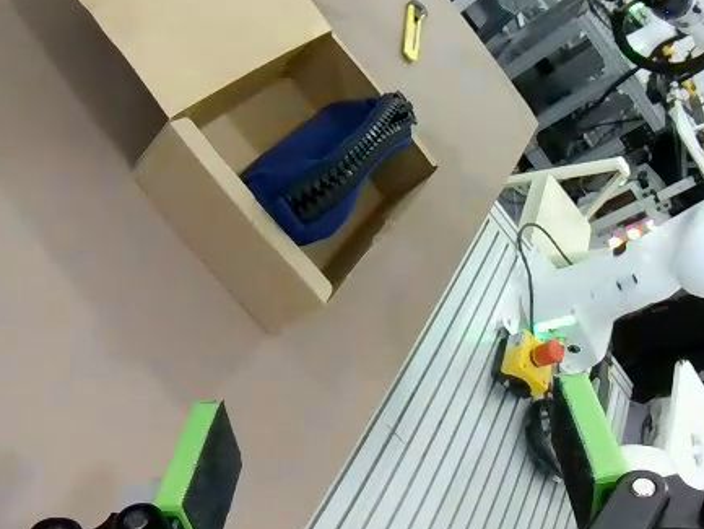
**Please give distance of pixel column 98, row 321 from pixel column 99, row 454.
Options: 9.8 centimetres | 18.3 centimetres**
9.8 centimetres

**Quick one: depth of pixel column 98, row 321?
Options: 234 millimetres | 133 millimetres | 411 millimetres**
411 millimetres

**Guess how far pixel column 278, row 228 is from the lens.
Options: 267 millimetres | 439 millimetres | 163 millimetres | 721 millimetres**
439 millimetres

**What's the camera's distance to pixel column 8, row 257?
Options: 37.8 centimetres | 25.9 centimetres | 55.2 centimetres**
37.8 centimetres

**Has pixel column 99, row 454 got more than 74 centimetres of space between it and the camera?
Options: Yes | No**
No

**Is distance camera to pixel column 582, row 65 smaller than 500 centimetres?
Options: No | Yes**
Yes

